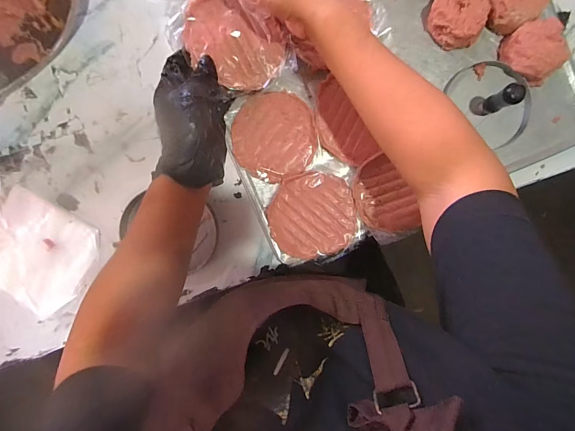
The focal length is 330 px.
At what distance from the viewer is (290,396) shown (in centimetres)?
26.1

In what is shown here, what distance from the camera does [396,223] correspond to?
1.339 ft

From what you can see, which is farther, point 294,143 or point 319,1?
point 294,143

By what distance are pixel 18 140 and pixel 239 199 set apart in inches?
11.10

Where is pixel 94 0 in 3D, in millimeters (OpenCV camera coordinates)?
(-235, -265, 430)

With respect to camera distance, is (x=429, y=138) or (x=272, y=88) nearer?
(x=429, y=138)

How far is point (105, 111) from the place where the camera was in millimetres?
442

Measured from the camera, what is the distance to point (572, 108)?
1.323 feet

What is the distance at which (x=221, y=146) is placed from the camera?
364mm

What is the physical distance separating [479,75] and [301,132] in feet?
0.782

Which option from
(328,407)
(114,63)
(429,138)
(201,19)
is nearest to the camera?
(328,407)

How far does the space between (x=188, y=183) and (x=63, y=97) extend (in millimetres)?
237

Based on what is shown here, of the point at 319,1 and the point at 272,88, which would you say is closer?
the point at 319,1

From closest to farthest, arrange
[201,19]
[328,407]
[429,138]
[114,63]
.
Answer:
[328,407]
[429,138]
[201,19]
[114,63]

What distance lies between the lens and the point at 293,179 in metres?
0.421

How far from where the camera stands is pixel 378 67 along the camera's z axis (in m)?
0.295

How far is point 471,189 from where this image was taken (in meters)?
0.263

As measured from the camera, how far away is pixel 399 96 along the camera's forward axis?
0.941ft

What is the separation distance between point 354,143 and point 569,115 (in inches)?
11.18

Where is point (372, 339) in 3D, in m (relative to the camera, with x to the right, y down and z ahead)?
(0.069, 0.099, 0.261)

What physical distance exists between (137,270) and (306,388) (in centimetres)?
19.1

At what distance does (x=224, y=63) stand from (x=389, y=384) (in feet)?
1.181

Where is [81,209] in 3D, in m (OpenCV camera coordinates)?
(-0.261, -0.008, 0.450)
